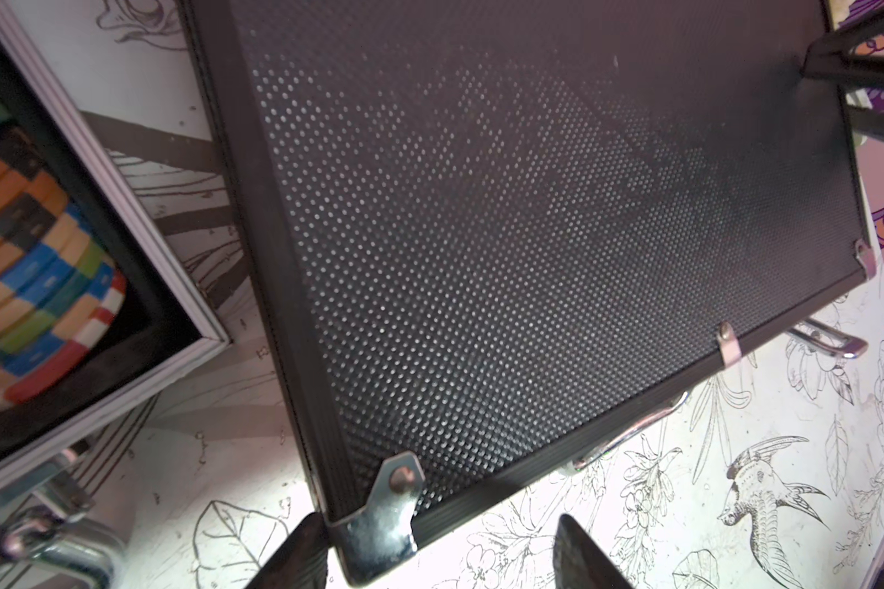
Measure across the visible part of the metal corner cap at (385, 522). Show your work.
Actual span ~ 1.6 cm
Opposite edges: (364, 504), (417, 549)
Apparent span = sqrt((417 - 364)**2 + (549 - 504)**2) = 70 px
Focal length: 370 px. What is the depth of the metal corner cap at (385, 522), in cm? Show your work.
Depth = focal length * actual span / apparent span = 370 * 1.6 / 70 = 8.5 cm
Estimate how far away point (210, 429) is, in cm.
12.1
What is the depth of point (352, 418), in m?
0.080
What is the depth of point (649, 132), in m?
0.127
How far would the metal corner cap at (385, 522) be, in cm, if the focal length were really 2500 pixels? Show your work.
Depth = focal length * actual span / apparent span = 2500 * 1.6 / 70 = 57.1 cm
